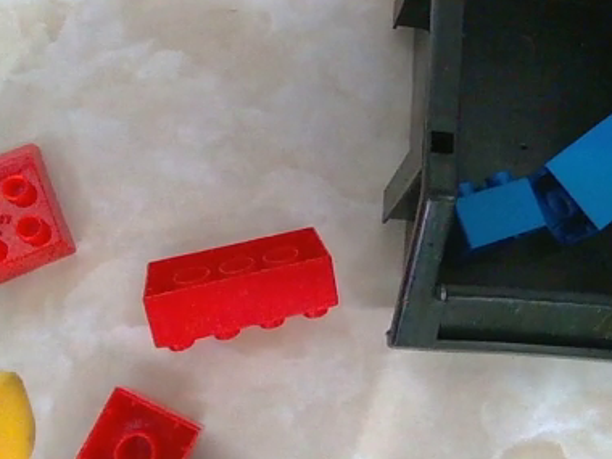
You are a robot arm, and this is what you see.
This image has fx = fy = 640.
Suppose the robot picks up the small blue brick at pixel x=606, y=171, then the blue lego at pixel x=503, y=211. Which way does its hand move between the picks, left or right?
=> left
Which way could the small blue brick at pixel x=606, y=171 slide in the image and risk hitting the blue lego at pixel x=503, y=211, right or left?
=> left
